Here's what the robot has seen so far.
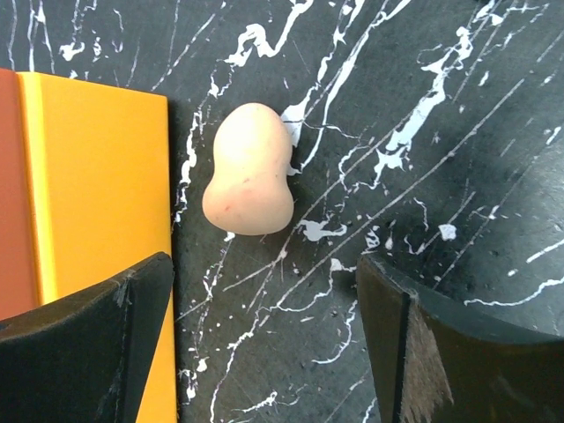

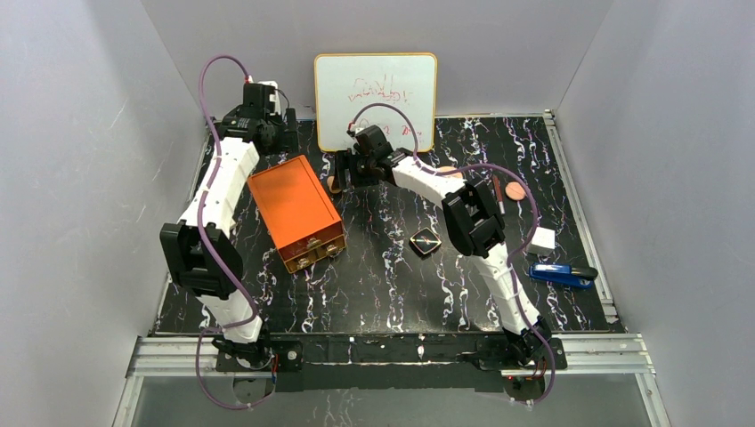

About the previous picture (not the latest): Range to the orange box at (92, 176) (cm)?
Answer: Depth: 16.0cm.
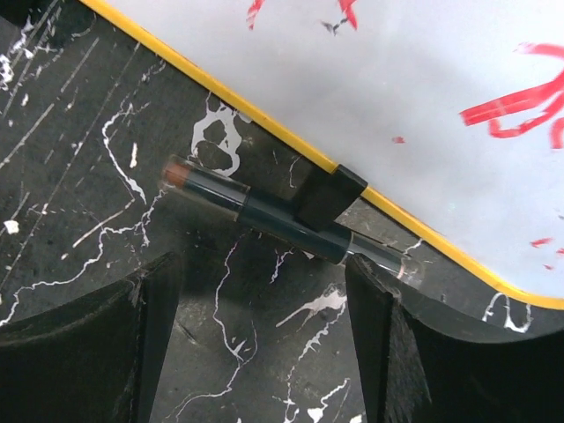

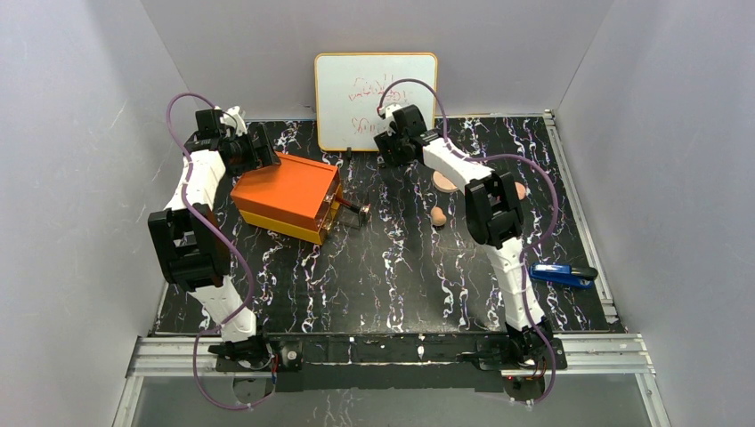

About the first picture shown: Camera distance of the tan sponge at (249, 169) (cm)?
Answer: The camera is 15.0cm from the tan sponge at (249, 169).
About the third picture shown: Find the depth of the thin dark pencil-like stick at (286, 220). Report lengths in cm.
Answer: Around 16.2cm.
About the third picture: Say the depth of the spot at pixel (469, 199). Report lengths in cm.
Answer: Maybe 13.2cm.
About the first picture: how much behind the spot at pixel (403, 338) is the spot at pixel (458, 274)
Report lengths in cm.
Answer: The spot at pixel (458, 274) sits 5.5cm further back.
